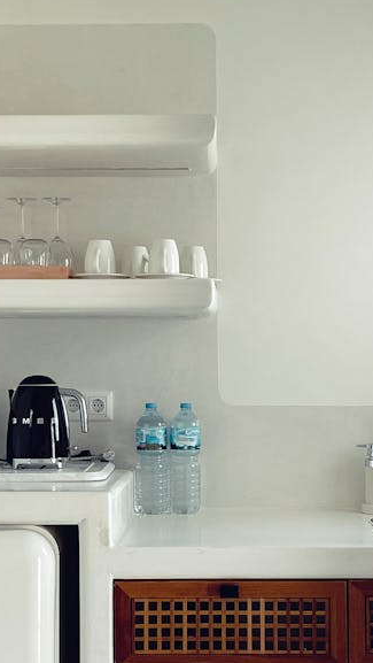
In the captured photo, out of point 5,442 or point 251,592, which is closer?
point 251,592

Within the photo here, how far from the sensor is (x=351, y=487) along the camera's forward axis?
3.28m

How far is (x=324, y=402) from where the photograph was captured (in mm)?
3294

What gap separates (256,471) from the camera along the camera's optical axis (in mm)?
3280

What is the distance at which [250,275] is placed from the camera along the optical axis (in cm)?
332

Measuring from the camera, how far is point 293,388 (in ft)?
10.8

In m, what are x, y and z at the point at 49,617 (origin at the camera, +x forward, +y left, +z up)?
(2.47, 0.29, -0.61)

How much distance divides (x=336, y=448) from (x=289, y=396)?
20cm

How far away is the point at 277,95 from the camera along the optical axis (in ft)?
11.0

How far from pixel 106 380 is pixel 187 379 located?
227mm

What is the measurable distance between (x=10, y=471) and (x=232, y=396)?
75cm

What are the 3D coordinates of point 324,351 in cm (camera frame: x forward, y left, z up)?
(330, -38, -6)

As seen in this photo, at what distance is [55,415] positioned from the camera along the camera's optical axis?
2978mm

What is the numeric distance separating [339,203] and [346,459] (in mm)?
707

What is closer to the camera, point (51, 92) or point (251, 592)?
point (251, 592)

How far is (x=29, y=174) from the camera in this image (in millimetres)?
3297

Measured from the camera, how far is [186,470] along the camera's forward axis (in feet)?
10.5

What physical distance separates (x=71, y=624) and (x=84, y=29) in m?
1.63

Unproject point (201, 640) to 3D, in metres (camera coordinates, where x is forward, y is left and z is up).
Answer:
(2.53, -0.03, -0.68)

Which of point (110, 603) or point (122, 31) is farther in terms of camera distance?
point (122, 31)

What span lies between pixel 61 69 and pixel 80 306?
78 cm
